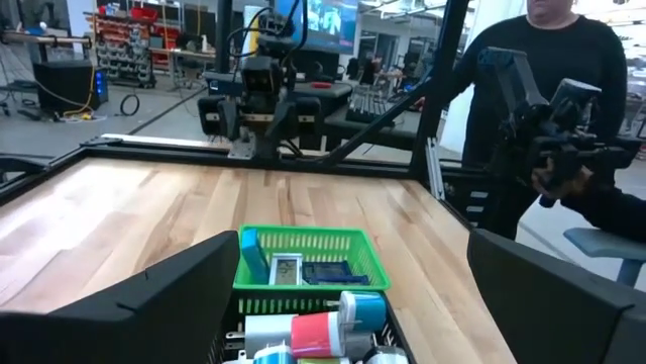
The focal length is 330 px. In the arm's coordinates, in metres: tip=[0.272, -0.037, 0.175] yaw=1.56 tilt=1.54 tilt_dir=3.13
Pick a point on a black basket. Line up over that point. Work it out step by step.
Black basket: at (249, 302)
Going straight down, the gripper lands: below the picture
Gap right in the picture ≈ -0.059 m
Gap up in the picture ≈ 0.135 m
Picture right, in the arm's axes = (cos(yaw), sin(yaw)) = (cos(1.56), sin(1.56)) = (0.011, 1.000)
Picture up, in the arm's axes = (-sin(yaw), cos(yaw)) = (-1.000, 0.011)
Move = gap right × picture right + gap up × picture up = -0.059 × (0.011, 1.000) + 0.135 × (-1.000, 0.011) = (-0.136, -0.058) m
Target = tip + move = (0.272, -0.037) + (-0.136, -0.058) = (0.136, -0.095) m
Distance to move = √((-0.136)² + (-0.058)²) = 0.148 m
Already lined up (within 0.02 m)? 0.148 ≥ 0.02, so no
